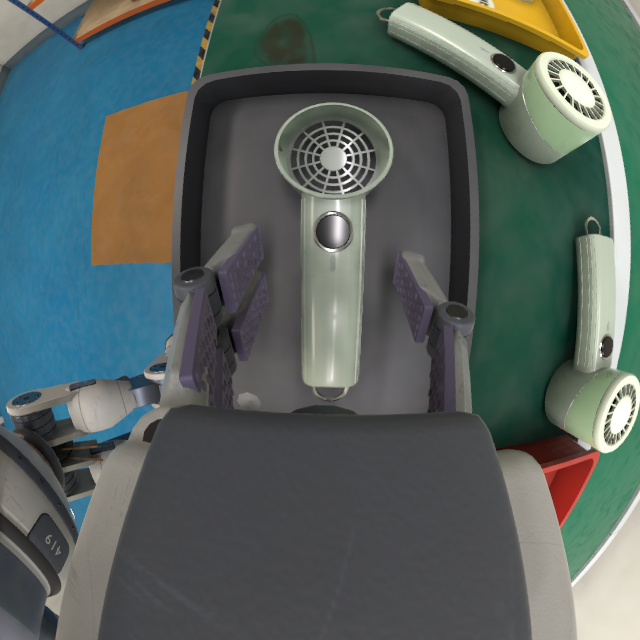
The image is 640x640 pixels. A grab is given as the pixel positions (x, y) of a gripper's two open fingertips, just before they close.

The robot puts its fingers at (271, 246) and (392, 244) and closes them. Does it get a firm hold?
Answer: Yes

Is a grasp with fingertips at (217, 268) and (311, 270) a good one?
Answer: No

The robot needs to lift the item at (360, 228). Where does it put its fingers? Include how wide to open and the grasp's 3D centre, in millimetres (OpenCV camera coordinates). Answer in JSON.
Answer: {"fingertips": [[283, 239], [381, 244]], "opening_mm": 57, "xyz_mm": [7, -45, 162]}

